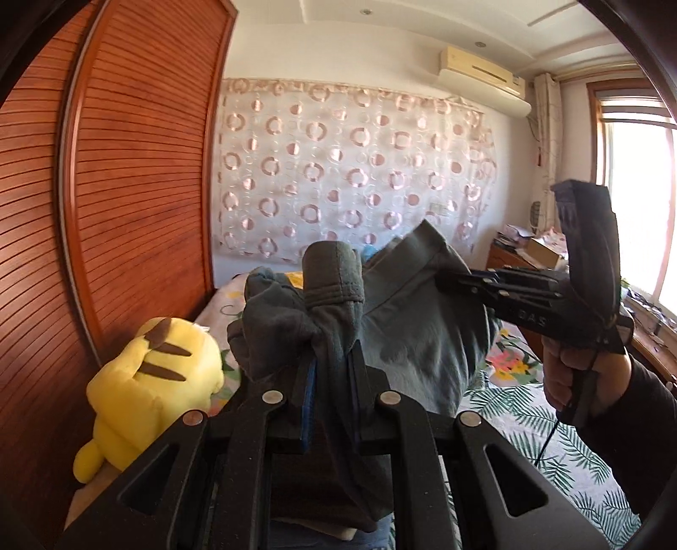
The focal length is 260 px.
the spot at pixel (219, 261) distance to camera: 2.02 m.
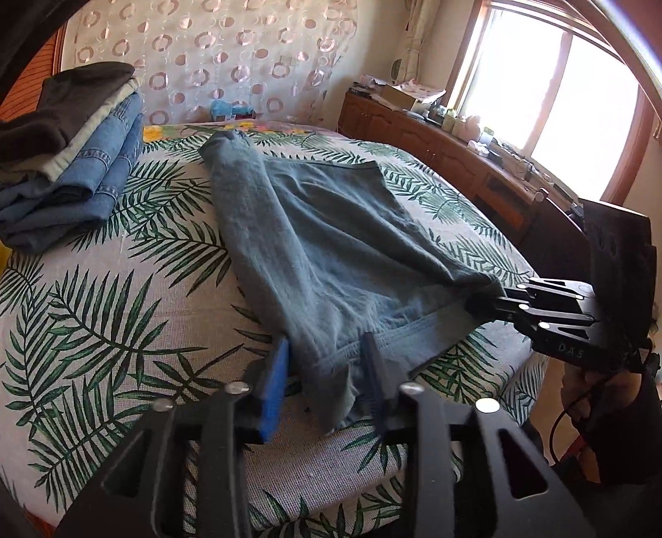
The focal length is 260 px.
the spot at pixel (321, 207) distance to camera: 0.21 m.
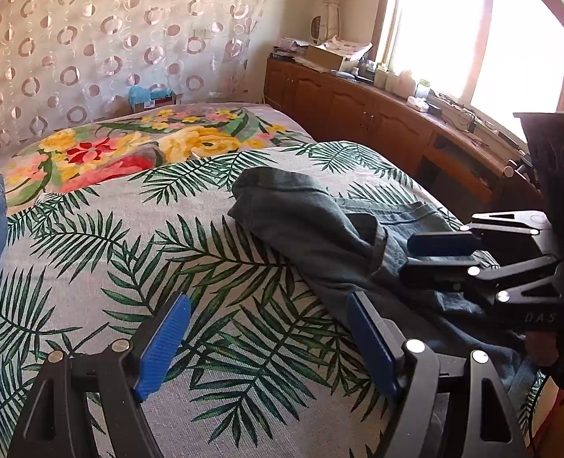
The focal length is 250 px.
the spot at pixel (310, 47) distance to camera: 1.46 m.
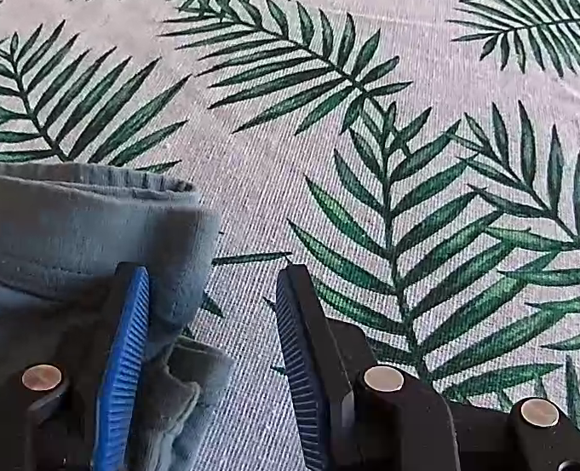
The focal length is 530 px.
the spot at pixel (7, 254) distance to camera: 0.13 m.
